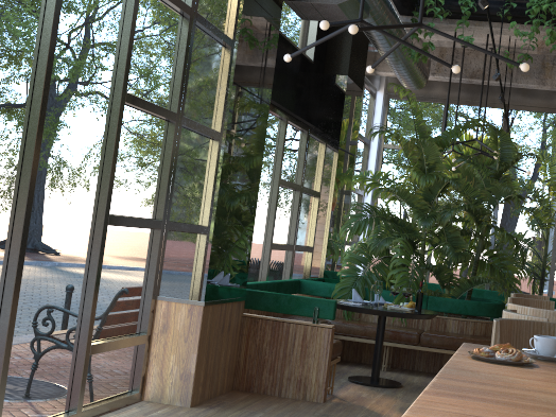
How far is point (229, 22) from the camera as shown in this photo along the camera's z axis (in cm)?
719

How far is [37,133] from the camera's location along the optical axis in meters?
5.32

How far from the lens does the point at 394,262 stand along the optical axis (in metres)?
10.4

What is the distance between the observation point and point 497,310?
10.6m

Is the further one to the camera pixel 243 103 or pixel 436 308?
pixel 436 308

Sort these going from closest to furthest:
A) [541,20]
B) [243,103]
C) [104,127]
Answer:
[104,127] < [243,103] < [541,20]

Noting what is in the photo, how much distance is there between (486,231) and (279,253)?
270 centimetres

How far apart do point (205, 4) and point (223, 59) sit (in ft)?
1.51

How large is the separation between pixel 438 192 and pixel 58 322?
6117 mm

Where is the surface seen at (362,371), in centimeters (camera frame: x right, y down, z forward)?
(90, 172, 996)

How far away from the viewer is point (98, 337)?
6496 mm

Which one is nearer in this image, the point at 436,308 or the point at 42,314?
the point at 42,314

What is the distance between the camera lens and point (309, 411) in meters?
7.43

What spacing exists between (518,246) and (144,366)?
5495 millimetres

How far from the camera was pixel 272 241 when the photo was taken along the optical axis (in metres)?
10.1

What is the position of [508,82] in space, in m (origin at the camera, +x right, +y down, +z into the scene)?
(3.45, -1.89, 13.82)

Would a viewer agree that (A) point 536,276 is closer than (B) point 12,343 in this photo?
No

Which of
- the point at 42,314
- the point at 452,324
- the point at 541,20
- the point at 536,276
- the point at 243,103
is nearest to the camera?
the point at 42,314

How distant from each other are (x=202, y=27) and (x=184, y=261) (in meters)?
1.79

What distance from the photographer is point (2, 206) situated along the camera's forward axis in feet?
17.0

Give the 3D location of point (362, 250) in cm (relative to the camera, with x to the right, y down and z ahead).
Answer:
(98, 49, 1093)

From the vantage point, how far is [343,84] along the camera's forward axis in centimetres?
1102

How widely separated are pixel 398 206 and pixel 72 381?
946 centimetres
